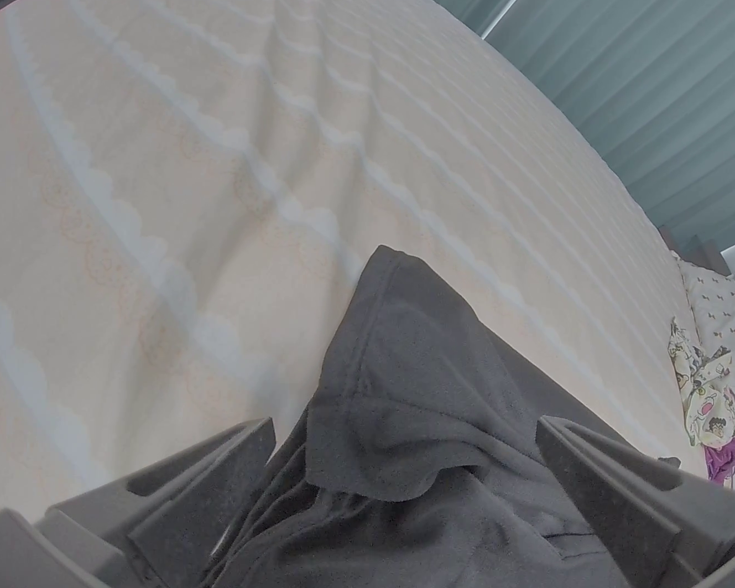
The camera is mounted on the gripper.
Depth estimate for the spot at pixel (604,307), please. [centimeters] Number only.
29
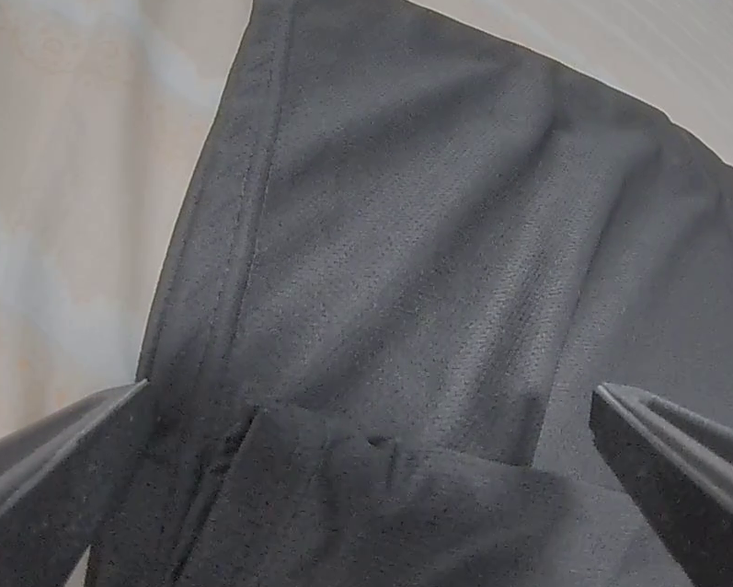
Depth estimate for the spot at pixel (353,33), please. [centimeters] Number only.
15
